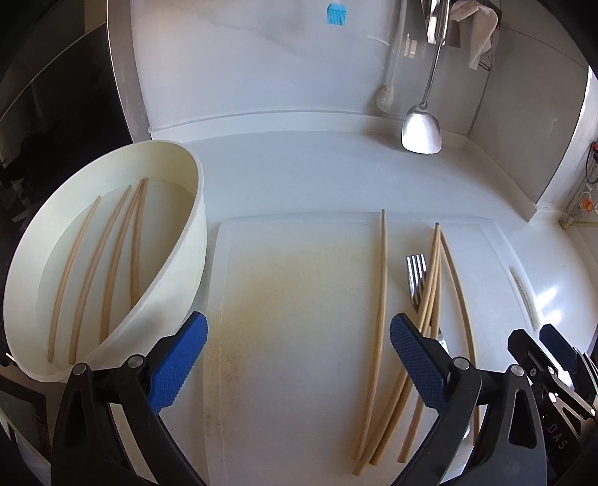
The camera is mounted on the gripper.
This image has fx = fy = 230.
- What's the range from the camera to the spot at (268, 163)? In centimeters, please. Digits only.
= 31.5
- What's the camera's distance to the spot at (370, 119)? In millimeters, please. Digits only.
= 389
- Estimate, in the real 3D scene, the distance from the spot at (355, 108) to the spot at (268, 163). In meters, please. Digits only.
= 0.227
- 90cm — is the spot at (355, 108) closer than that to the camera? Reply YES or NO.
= YES
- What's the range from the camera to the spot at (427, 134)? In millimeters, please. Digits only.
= 341
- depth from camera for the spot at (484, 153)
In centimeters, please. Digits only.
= 38.3
